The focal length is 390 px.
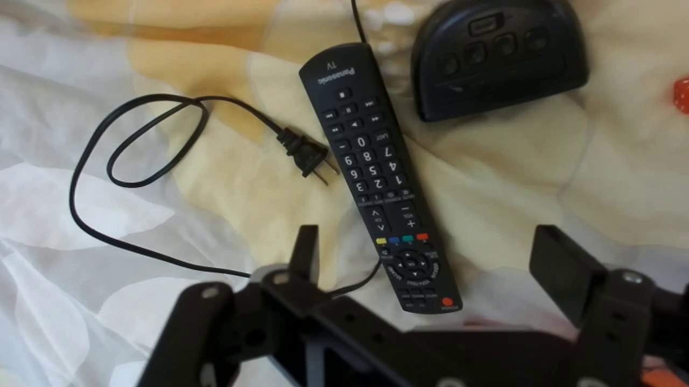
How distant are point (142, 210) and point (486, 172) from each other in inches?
10.99

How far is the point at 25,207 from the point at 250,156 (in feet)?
0.748

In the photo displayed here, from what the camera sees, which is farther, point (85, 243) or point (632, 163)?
point (85, 243)

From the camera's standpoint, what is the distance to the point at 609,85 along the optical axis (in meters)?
0.235

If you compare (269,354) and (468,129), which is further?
(468,129)

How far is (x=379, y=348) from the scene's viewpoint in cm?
8.1

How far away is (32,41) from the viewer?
289 millimetres

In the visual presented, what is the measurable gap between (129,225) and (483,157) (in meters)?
0.297

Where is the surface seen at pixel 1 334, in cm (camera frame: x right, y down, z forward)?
(-38.2, 15.4, 43.6)

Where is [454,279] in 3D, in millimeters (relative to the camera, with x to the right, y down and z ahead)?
(79, 62, 291)

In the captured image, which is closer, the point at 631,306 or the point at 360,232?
the point at 631,306

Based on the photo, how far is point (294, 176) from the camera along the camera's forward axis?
300mm

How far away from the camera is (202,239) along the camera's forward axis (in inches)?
13.32

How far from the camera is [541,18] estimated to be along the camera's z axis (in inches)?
8.06

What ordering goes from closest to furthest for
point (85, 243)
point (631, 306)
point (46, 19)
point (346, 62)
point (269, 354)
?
point (631, 306), point (269, 354), point (346, 62), point (46, 19), point (85, 243)

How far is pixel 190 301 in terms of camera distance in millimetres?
103

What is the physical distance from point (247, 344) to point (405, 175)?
16.6 cm

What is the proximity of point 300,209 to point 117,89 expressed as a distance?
6.37 inches

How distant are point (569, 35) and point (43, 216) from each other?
0.431m

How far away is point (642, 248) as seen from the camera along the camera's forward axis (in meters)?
0.265

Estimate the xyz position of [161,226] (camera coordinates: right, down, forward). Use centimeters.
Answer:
(-16.0, 2.7, 34.0)

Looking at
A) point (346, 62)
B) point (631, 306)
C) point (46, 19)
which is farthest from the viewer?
point (46, 19)

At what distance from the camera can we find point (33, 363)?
447mm
